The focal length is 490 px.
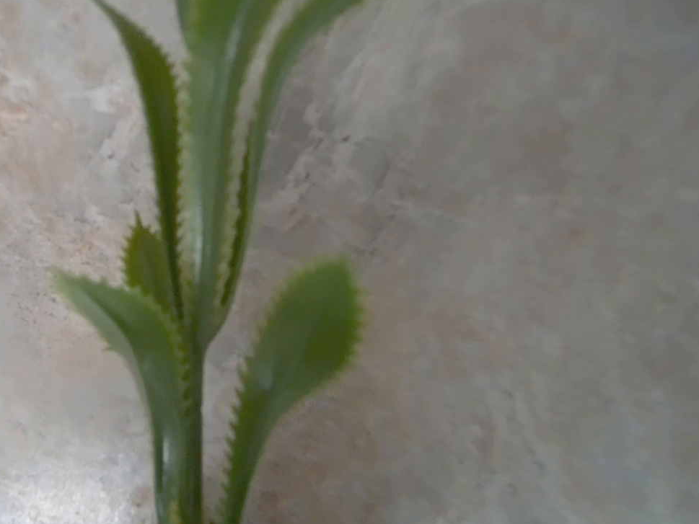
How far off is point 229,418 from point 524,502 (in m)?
0.055

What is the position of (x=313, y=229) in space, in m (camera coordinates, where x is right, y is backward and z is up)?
(-0.007, -0.093, 0.006)

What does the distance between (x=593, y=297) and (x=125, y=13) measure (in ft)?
0.318

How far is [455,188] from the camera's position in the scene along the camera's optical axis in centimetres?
9.6

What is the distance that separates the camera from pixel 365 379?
0.319 ft

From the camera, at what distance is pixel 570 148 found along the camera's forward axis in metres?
0.098

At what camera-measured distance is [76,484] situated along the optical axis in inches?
3.63

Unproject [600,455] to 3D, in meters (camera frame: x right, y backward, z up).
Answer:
(0.041, -0.104, -0.032)

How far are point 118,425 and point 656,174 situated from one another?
0.348 ft

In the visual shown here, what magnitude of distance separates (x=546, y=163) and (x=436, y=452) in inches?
2.04

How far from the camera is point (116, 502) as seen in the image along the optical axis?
0.307 feet

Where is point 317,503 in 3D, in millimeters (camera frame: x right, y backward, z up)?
(-7, -98, -44)

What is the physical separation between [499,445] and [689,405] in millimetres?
31

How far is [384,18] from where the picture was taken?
0.092m

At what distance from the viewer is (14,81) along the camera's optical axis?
0.272 feet

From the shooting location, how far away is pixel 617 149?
0.099 meters

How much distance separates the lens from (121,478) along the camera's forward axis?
9.3cm
